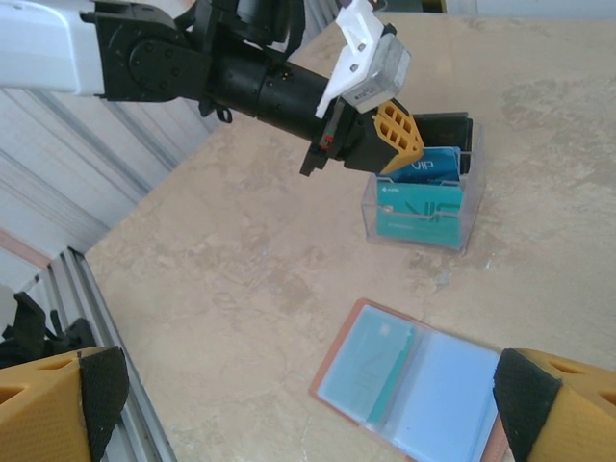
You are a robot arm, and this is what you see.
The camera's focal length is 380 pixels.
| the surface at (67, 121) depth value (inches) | 25 |
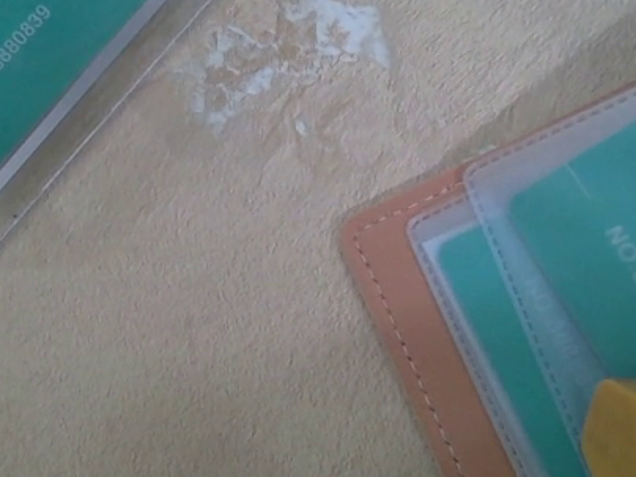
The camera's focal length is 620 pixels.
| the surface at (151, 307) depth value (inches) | 5 |
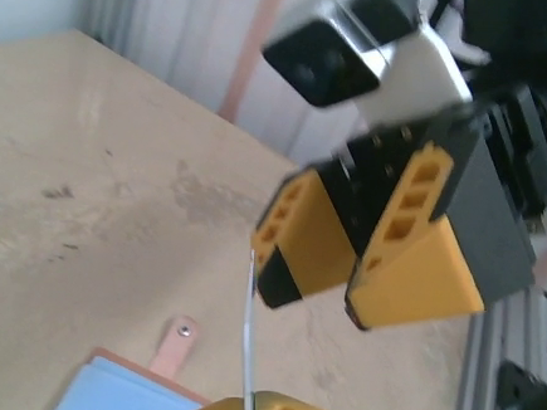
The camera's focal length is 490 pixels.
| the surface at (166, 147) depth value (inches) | 24 |
